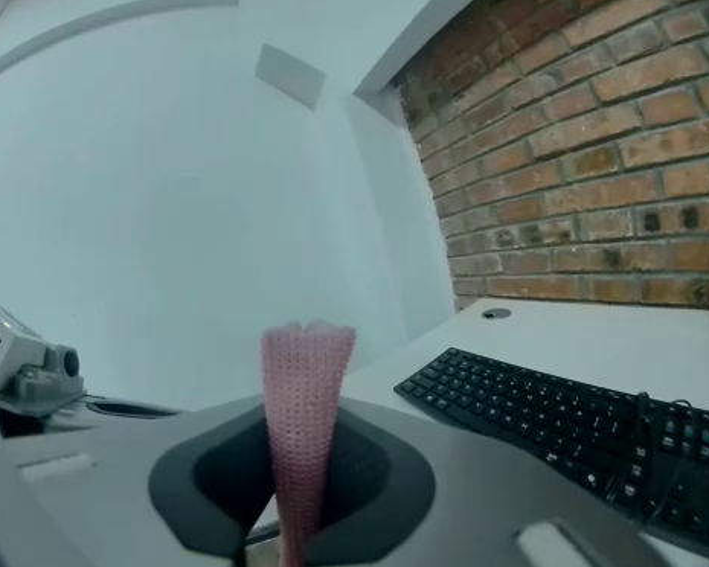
Taking 34 mm as the threshold, is the pink cloth @ (307,372) beyond it from the camera?
Yes.

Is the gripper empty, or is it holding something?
Holding something

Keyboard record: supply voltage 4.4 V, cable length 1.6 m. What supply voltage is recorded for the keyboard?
4.4 V

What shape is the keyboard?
The keyboard is a long, flat rectangle.

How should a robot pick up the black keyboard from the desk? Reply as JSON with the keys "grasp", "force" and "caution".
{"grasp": "pinch the keyboard's thin body by an edge", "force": "gentle but firm", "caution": "avoid pressing the keys or snagging the cable lying on it"}

